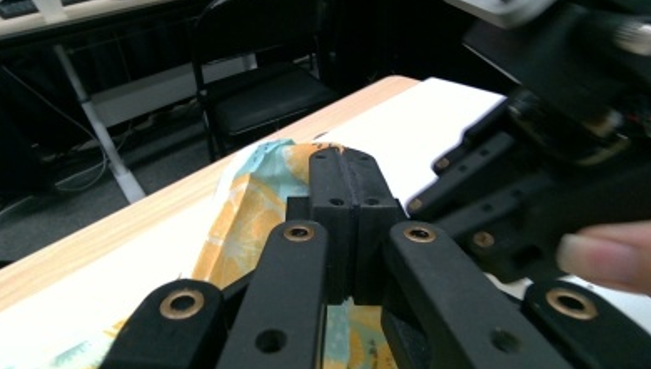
Of point (99, 257) and point (326, 15), the one in front from the camera's view is point (99, 257).
Comparing point (638, 9) with point (7, 15), the nearer to the camera is point (638, 9).
The real-world distance between point (95, 164) and point (638, 9) is approximately 2019 mm.
